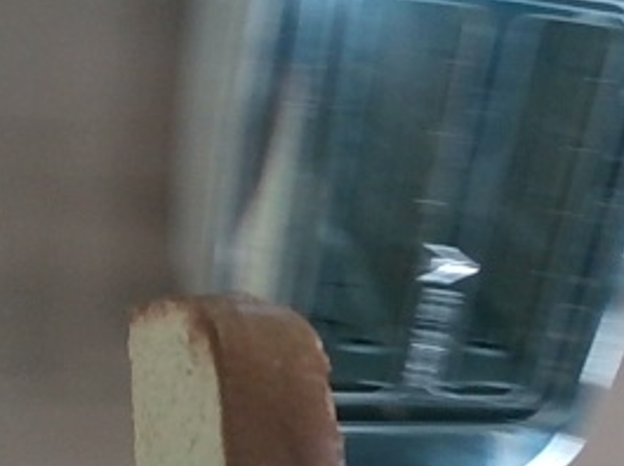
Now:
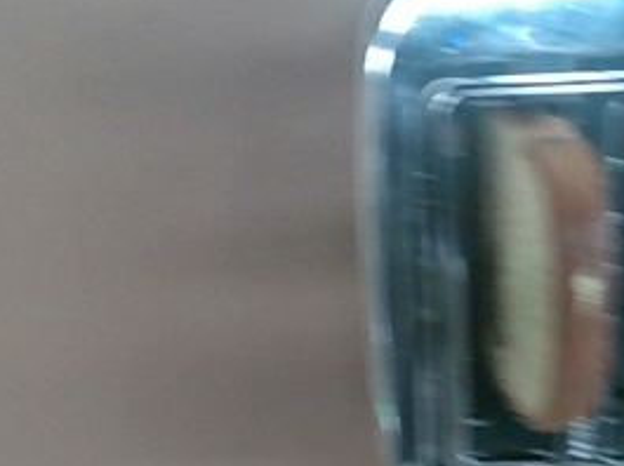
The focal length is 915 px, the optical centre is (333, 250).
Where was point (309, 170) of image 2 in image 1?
[97, 50]
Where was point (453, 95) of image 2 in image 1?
out of view
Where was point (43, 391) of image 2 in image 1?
out of view
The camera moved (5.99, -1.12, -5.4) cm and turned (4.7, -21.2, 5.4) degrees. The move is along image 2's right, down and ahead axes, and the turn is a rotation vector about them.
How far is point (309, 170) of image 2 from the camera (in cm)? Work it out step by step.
Match in image 1: (97, 50)
Lens distortion: small
With the camera's turn undone = (97, 50) rotated by (-4.7, 21.2, -5.4) degrees = (428, 139)
Shift in x = 428 - 309 = 119 px
Pixels from centre = 428 - 333 = 95 px
Depth = (focal length · move right - pixels from centre · move ahead) / shift = (915 · 5.99 - 95 · (-5.4)) / 119 = (5480.85 - (-513)) / 119 = 5993.85 / 119 = 50.4 cm
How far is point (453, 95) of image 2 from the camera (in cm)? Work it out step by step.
Match in image 1: out of view, so can't triangulate
Depth by eye ≈ 31.2 cm
